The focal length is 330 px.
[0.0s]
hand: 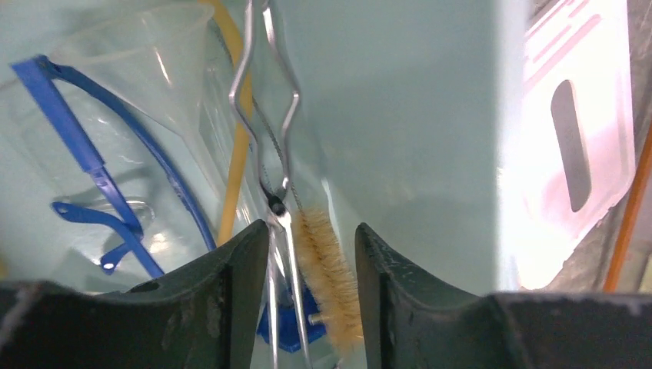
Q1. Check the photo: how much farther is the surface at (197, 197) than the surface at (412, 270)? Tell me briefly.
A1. Roughly 10.0 centimetres farther from the camera.

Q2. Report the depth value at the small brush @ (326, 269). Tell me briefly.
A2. Close to 16.5 centimetres.

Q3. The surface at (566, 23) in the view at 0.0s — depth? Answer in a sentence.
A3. Its depth is about 27.3 centimetres.

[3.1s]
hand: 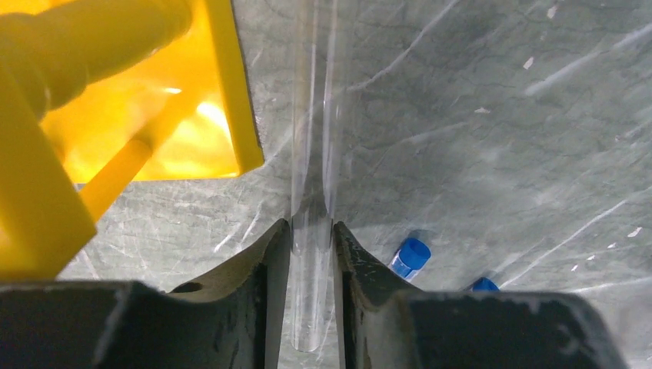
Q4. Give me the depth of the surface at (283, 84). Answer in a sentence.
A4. I'd estimate 11.7 centimetres.

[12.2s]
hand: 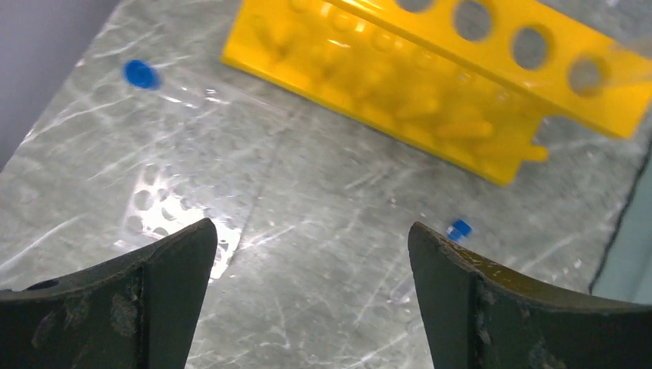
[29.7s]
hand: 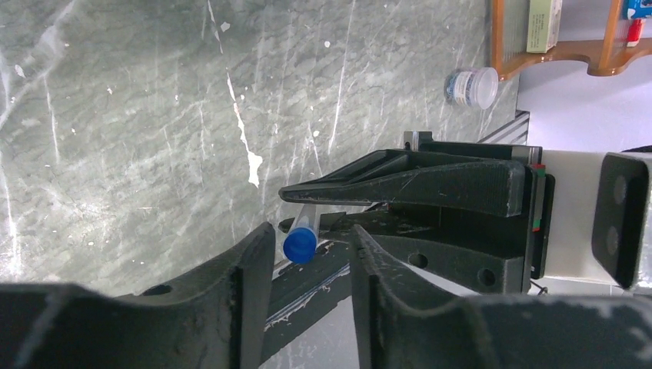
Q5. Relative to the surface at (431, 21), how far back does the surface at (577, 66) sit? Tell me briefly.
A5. By about 18.3 centimetres.

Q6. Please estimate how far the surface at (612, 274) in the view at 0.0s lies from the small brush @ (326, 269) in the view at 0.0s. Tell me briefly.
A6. About 53.3 centimetres.

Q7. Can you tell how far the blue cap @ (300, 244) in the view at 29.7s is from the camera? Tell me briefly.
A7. Depth: 12.9 centimetres.

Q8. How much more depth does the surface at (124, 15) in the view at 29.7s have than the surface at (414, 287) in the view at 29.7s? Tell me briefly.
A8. Roughly 15.9 centimetres.

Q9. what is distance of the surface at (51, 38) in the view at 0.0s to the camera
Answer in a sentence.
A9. The surface at (51, 38) in the view at 0.0s sits about 14.5 centimetres away.

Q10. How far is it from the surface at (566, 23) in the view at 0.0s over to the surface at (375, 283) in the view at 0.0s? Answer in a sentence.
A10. My estimate is 30.7 centimetres.

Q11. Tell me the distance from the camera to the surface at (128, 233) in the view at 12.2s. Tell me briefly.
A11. Around 25.9 centimetres.

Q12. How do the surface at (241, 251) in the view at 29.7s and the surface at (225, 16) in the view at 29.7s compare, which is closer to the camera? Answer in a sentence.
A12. It looks like the surface at (241, 251) in the view at 29.7s is nearer.

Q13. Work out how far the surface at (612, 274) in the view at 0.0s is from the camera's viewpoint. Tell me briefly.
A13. 48.1 centimetres.

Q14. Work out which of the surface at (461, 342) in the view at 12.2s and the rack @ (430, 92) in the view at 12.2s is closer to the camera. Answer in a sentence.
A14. It looks like the surface at (461, 342) in the view at 12.2s is nearer.

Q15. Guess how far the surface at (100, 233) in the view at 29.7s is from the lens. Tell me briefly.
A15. Approximately 26.5 centimetres.

